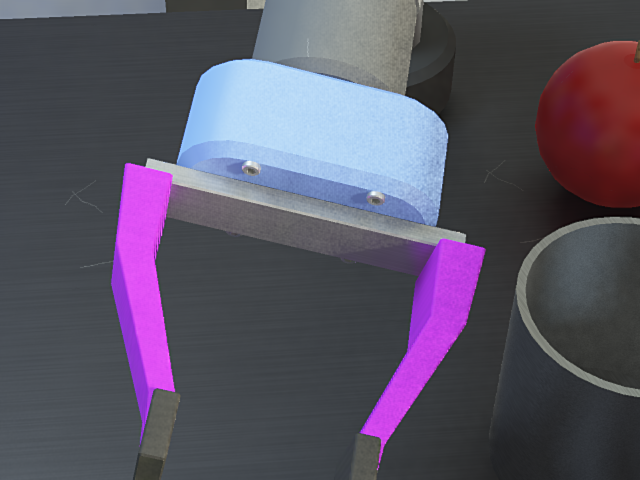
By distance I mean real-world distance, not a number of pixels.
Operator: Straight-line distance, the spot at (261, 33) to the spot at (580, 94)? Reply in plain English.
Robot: Close to 20.0 centimeters.
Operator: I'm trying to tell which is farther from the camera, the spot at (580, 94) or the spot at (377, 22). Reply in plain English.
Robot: Looks like the spot at (580, 94).
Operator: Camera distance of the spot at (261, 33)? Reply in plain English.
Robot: It's roughly 35.8 centimeters from the lens.
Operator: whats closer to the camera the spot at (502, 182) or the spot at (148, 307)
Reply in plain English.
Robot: It's the spot at (148, 307).
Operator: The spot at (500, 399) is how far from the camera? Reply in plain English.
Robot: It's roughly 43.1 centimeters from the lens.
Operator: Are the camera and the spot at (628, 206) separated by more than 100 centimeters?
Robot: No
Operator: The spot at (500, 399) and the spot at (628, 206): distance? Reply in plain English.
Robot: Estimated: 14.2 centimeters.
